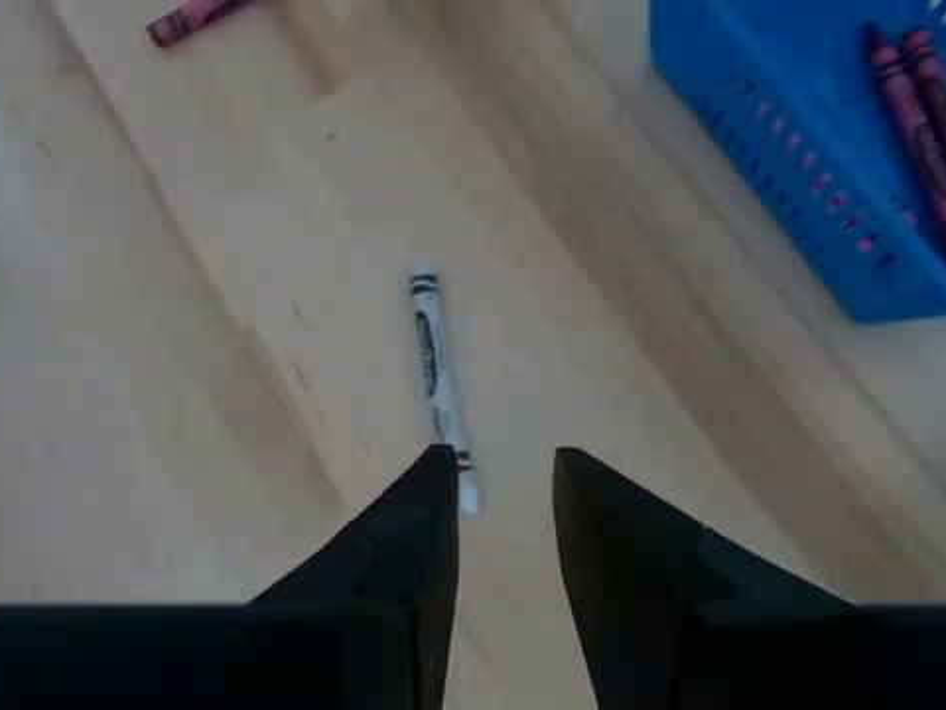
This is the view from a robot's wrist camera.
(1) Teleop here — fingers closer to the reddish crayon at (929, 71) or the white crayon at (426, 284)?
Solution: the white crayon
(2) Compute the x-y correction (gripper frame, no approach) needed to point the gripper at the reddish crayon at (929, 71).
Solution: right: 0.154 m, up: 0.071 m
